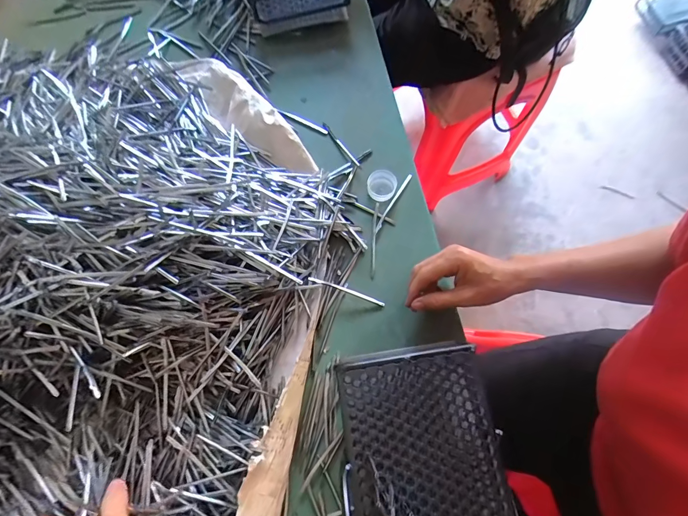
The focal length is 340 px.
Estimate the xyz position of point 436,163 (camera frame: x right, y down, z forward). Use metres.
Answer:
(0.271, -0.274, 1.001)

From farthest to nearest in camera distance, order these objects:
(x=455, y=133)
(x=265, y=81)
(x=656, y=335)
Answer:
(x=455, y=133) → (x=265, y=81) → (x=656, y=335)

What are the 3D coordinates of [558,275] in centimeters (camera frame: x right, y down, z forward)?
(23.5, 2.0, 37.7)

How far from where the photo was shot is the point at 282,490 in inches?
14.75

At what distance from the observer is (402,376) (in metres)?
0.34

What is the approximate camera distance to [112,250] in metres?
0.37

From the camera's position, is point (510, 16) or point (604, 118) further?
point (604, 118)

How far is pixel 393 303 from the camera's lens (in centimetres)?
44.9

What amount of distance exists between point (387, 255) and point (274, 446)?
268 mm

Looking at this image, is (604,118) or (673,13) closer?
(604,118)

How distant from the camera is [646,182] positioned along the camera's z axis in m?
1.19

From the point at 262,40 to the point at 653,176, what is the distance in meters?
1.37

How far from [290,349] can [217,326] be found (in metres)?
0.10

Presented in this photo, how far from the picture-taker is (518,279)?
14.80 inches

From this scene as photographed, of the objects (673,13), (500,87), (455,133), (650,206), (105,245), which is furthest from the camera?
(673,13)

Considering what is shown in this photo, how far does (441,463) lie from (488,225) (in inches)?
37.72

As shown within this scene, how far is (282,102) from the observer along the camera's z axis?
1.747 ft

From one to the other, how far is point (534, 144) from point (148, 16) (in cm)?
119.5

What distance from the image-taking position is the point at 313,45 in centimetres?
59.0

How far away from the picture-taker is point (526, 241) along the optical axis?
1.16 m

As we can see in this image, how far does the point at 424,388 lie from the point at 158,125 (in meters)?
0.52

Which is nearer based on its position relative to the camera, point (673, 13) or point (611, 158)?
point (611, 158)

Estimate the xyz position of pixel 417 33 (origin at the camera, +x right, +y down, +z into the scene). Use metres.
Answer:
(0.147, -0.447, 0.684)
